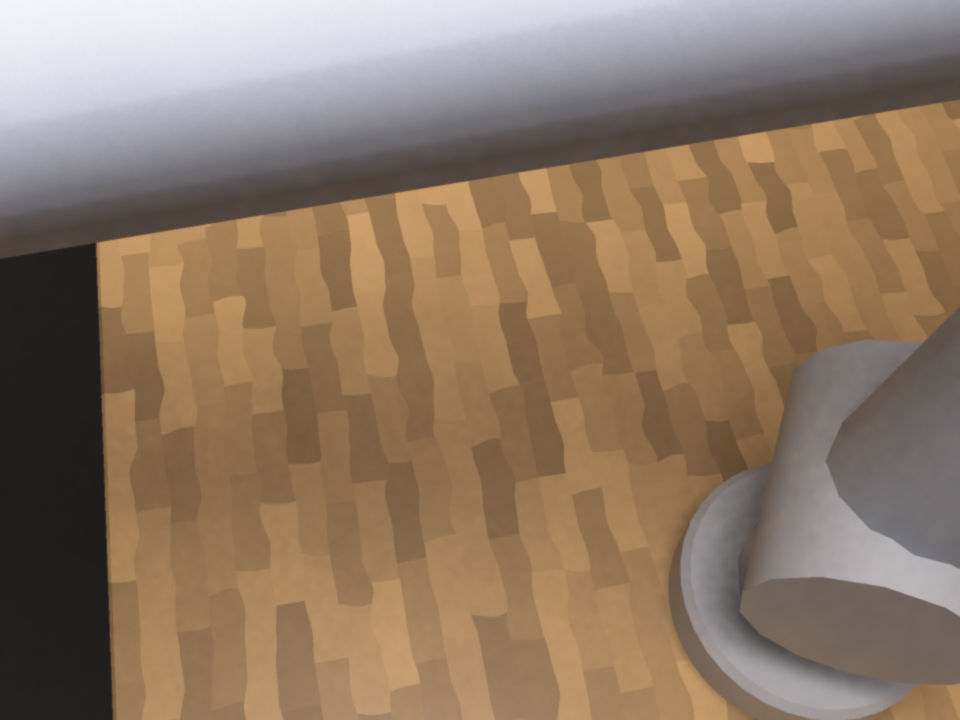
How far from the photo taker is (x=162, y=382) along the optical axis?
1.998ft

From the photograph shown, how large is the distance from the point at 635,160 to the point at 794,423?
0.921ft

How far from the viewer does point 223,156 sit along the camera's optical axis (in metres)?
0.176

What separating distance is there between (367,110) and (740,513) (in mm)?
427

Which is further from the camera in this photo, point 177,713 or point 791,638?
point 177,713

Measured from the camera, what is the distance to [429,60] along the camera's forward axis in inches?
6.43

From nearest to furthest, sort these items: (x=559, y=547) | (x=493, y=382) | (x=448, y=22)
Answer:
1. (x=448, y=22)
2. (x=559, y=547)
3. (x=493, y=382)

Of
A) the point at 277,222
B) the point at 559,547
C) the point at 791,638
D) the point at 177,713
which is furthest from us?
the point at 277,222

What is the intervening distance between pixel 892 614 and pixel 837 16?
1.021 feet

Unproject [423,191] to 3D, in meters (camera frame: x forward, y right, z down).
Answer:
(0.681, -0.034, -0.101)

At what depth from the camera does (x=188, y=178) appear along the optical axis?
0.180 metres

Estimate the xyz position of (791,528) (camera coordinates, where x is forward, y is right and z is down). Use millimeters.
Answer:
(432, 118, 64)

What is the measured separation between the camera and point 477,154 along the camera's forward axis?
181mm

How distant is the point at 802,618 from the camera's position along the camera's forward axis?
448 mm

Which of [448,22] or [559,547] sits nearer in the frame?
[448,22]

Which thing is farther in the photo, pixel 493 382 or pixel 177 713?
pixel 493 382

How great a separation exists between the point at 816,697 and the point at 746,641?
1.51 inches

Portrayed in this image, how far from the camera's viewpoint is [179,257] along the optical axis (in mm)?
648

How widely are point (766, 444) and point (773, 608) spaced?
17.9 cm

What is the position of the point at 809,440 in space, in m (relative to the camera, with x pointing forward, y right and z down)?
(0.451, 0.130, 0.032)

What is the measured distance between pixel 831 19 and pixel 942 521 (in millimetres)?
268

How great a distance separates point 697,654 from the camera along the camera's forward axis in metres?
0.539

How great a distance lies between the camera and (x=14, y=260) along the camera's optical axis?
5.154 feet
